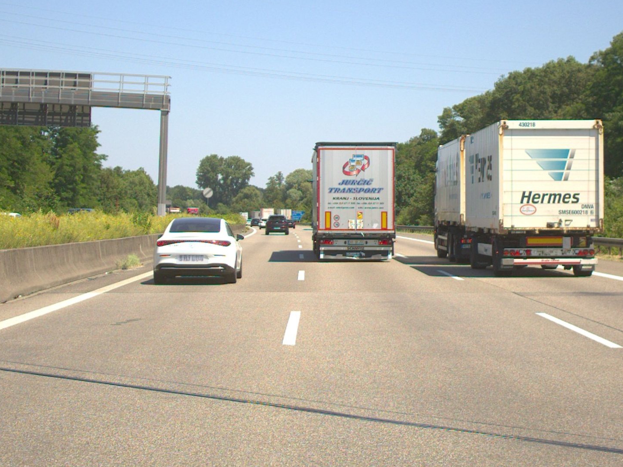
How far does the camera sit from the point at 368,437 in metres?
9.95

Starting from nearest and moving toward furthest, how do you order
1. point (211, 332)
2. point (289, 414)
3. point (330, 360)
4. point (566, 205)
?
point (289, 414)
point (330, 360)
point (211, 332)
point (566, 205)

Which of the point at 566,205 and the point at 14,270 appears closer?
the point at 14,270

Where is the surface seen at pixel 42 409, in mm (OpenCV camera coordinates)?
(-2053, 1331, 11317)

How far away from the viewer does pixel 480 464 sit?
8.94 meters

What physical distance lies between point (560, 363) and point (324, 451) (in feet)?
20.4

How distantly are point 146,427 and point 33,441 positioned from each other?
0.91m

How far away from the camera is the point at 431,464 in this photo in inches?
354

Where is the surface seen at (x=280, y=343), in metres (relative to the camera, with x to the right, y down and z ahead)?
(-0.35, 1.25, 16.95)

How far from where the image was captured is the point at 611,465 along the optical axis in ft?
29.2

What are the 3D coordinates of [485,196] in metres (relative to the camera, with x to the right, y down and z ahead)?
(4.88, -1.03, 41.62)

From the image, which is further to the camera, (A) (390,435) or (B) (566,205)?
(B) (566,205)

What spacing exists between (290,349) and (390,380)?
3.08 m

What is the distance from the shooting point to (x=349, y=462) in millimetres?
9052

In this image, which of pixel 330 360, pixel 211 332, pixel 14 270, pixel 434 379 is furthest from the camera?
pixel 14 270

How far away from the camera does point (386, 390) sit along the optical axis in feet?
41.5

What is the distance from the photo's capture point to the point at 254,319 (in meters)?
20.5

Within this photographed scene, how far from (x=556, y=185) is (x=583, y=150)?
40.7 inches

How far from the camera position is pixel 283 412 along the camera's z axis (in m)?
11.2

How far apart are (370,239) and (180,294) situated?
20982 millimetres

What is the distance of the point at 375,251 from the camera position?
47.2 m

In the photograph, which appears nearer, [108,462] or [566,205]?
[108,462]

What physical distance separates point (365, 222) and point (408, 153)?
102 inches
